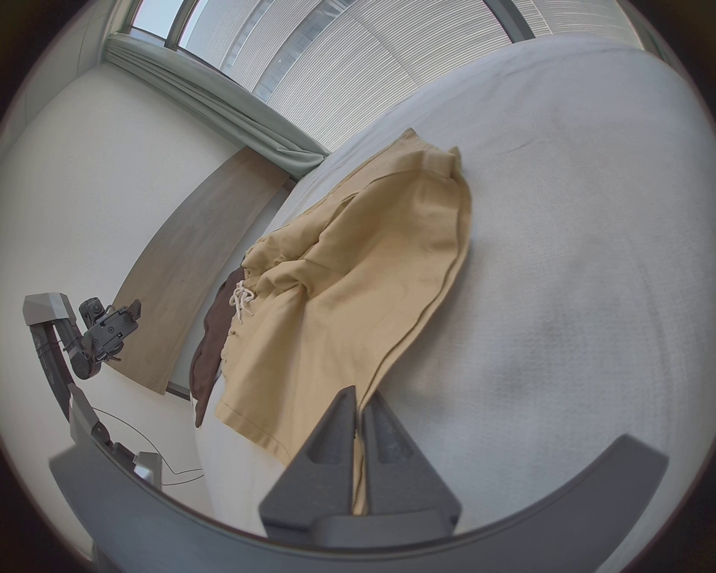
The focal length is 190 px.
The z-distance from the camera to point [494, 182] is 10.8 centimeters.
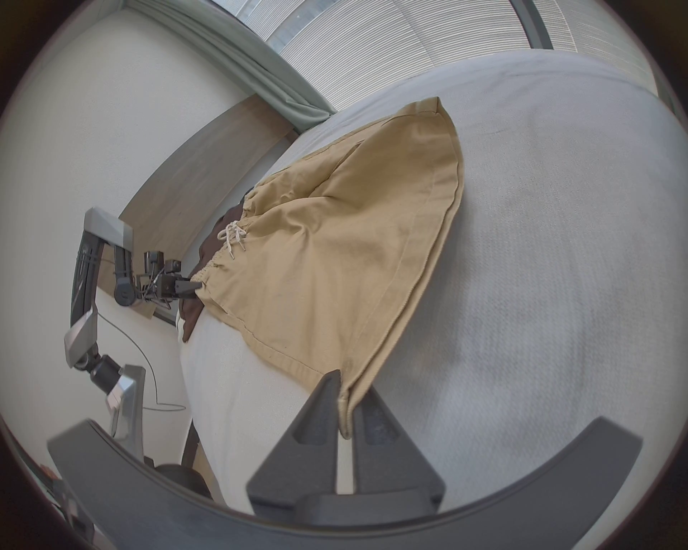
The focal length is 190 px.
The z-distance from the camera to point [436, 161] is 11.8 centimeters.
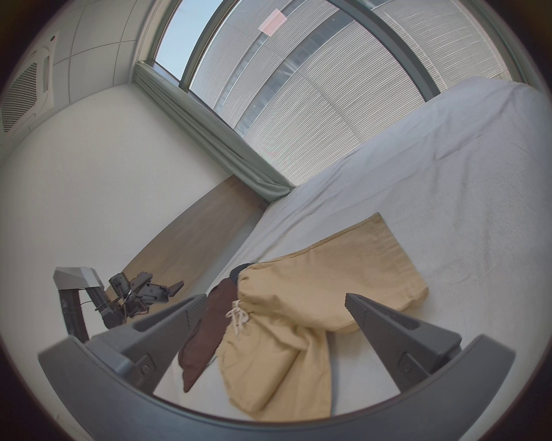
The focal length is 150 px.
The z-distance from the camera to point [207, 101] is 116.5 centimeters.
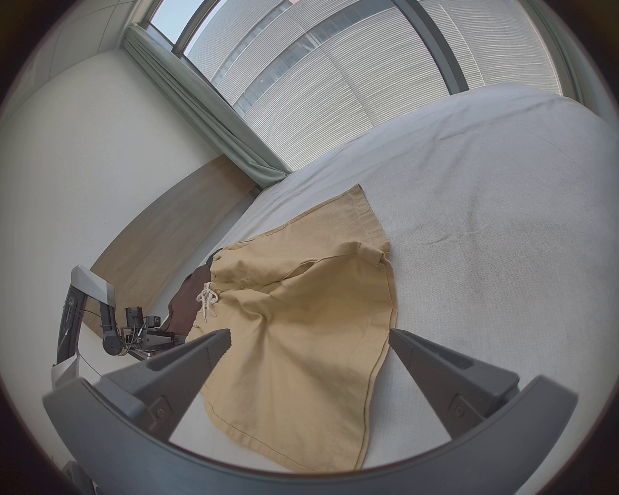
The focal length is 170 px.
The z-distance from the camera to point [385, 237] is 18.2 centimeters.
